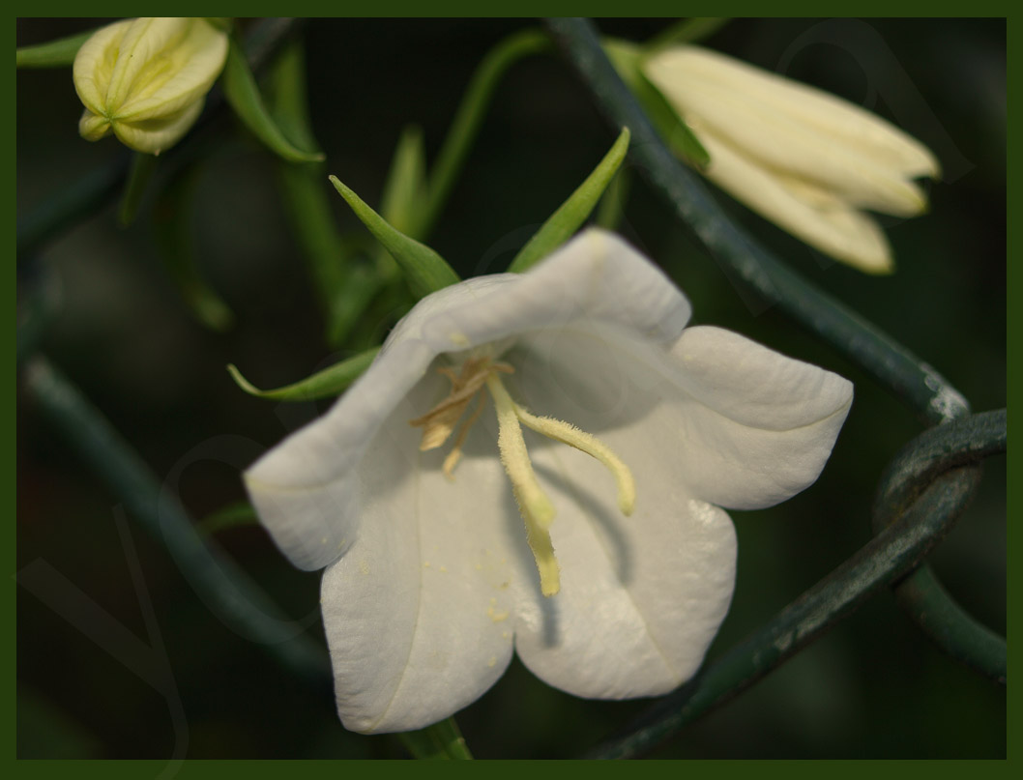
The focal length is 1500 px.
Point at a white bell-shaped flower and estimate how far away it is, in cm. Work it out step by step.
Pixel: (544, 492)
Endpoints: (323, 598), (798, 361)
Apparent size = sqrt((798 - 323)^2 + (598 - 361)^2) = 531 px
Real size ≈ 3.6 cm
Depth = focal length * real size / apparent size = 1500 * 3.6 / 531 = 10.2 cm
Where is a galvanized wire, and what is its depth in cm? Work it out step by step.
Pixel: (841, 582)
Endpoints: (586, 757), (1004, 428)
Apparent size = sqrt((1004 - 586)^2 + (757 - 428)^2) = 532 px
Real size ≈ 3.4 cm
Depth = focal length * real size / apparent size = 1500 * 3.4 / 532 = 9.6 cm
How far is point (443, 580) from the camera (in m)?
0.103
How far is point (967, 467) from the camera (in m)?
0.096
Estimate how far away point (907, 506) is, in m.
0.098
